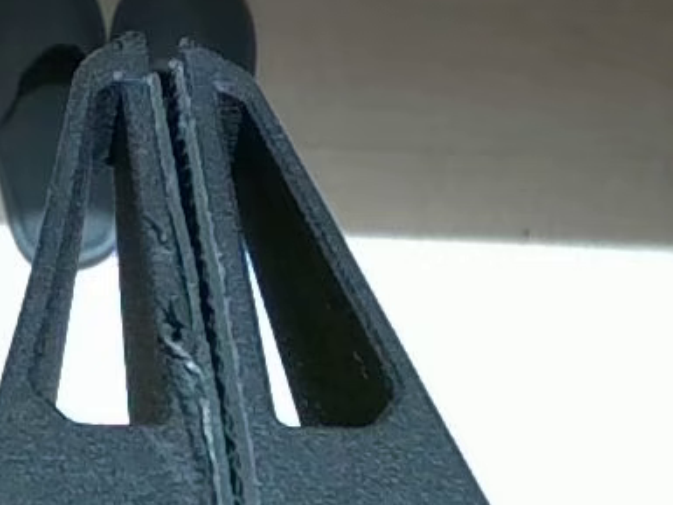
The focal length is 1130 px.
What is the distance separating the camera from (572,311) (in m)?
0.829

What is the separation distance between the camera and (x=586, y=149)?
0.891 metres

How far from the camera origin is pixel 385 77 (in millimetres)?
885

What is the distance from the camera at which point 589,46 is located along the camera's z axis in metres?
0.937

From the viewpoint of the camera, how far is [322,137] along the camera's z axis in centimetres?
84.8

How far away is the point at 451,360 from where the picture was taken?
2.599ft

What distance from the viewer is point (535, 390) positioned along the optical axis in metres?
0.798

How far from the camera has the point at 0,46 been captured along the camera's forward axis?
0.801 metres
